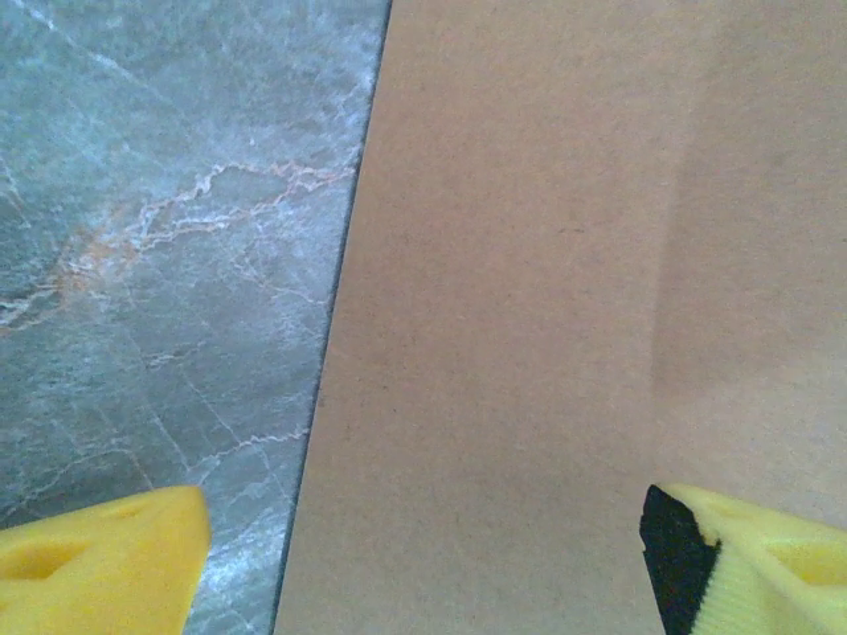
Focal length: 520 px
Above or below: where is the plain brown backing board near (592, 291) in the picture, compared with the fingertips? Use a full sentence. The plain brown backing board near (592, 291) appears above the fingertips in the picture.
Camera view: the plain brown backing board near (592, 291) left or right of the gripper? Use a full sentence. To line up with the plain brown backing board, the gripper must shift right.
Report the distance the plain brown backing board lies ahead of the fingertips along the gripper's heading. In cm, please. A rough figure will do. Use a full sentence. The forward offset of the plain brown backing board from the gripper's fingertips along the tool axis is 4 centimeters.
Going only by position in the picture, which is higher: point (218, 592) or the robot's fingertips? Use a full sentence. The robot's fingertips are higher in the picture.
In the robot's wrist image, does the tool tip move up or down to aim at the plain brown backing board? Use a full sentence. Seen from the hand camera, aiming at the plain brown backing board calls for a shift up.
